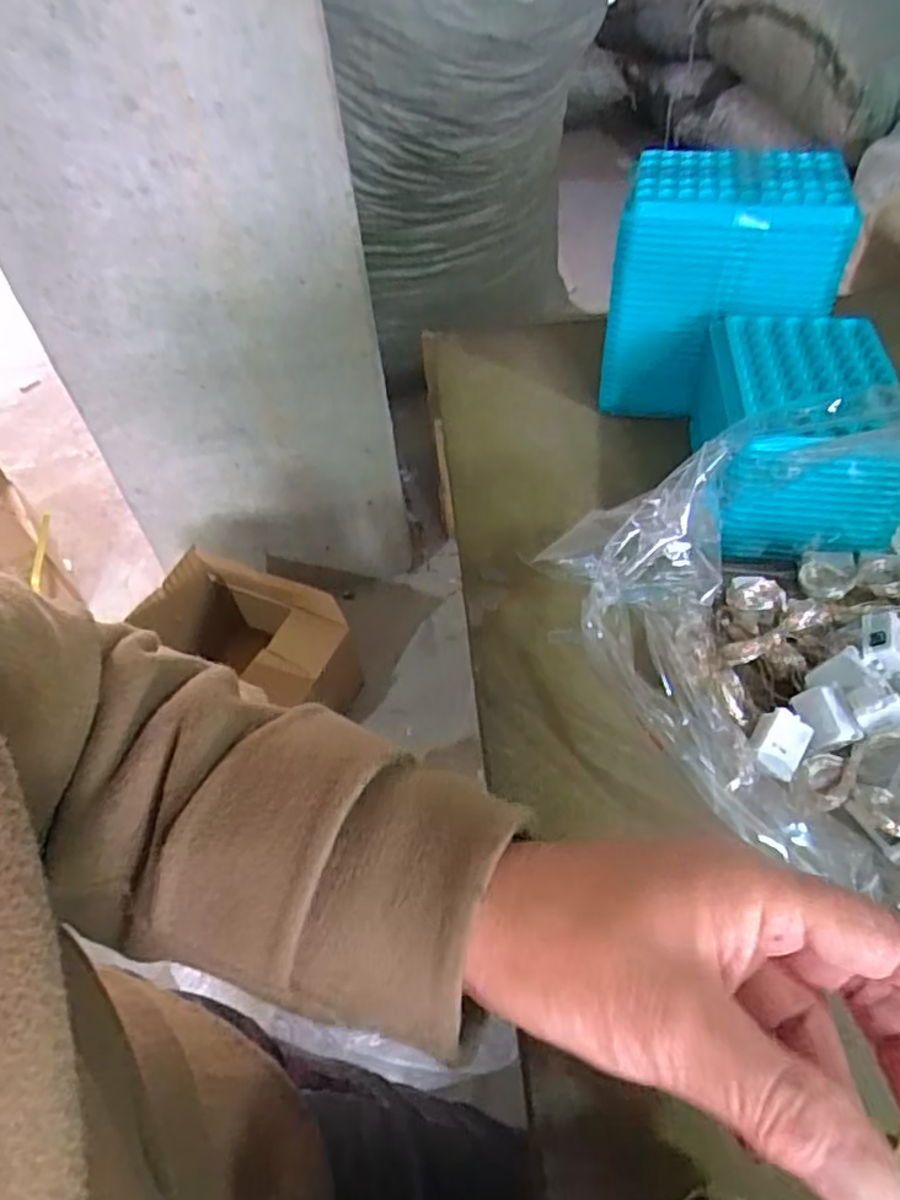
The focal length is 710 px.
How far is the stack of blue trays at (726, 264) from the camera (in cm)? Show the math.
Opposite edges: (685, 149), (685, 416)
Physical span ≈ 17.0 cm
Span in the image = 416 − 149 = 267 px
Distance = focal length × physical span / span in the image = 710 × 17.0 / 267 = 45.2 cm
